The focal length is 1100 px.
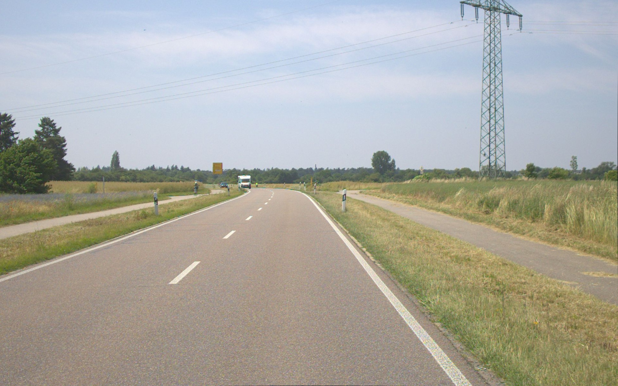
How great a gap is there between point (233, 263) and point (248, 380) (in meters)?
11.2

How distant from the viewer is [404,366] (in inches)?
353

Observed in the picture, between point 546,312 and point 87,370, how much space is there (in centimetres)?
609

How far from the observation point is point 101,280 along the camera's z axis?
1666 centimetres

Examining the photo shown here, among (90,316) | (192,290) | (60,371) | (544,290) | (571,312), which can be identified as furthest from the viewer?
(544,290)

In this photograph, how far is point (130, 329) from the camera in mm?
10985

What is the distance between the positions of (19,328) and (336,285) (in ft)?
17.6

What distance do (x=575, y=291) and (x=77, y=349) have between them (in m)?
9.05

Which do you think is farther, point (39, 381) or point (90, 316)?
point (90, 316)

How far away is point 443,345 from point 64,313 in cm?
461

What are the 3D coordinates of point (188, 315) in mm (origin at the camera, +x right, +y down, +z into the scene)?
(-1302, 1390, 12166)

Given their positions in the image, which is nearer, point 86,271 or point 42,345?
point 42,345

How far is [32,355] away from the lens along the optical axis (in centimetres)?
944

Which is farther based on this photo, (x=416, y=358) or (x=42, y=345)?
(x=42, y=345)

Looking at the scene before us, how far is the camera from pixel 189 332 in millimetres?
10886

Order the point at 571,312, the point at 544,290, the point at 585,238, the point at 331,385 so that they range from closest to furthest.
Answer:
the point at 331,385 → the point at 571,312 → the point at 544,290 → the point at 585,238

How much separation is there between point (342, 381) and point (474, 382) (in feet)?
3.27

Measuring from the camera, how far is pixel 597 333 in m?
11.4

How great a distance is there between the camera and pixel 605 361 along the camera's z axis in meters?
8.98

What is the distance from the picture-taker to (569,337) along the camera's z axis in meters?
10.5

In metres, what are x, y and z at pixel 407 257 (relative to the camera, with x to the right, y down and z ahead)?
(1.77, 1.20, 19.47)

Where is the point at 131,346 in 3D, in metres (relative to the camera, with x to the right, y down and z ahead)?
(-1.56, 1.39, 9.82)

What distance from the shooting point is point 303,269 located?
18.0 m
